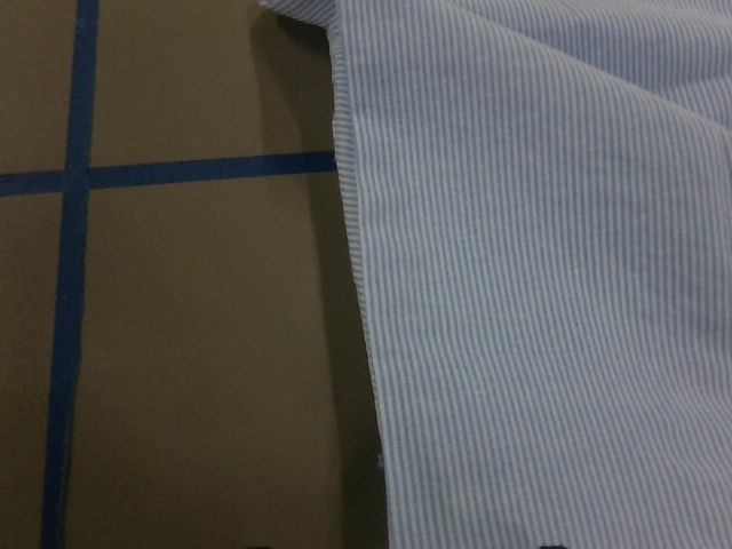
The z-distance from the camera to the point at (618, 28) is 21.1 centimetres.
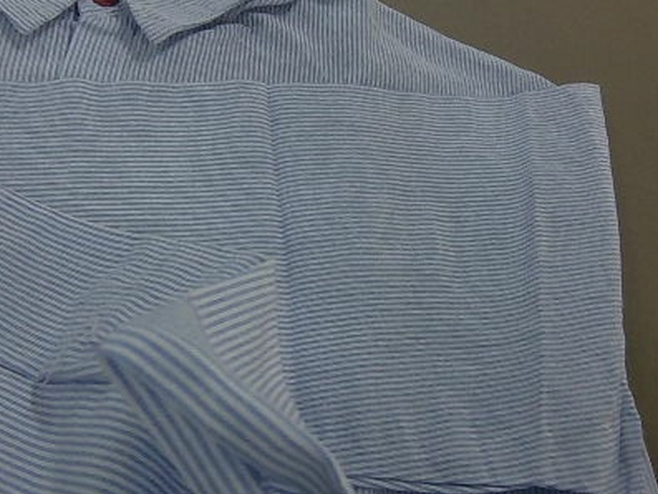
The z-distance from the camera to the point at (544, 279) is 36.4 centimetres.
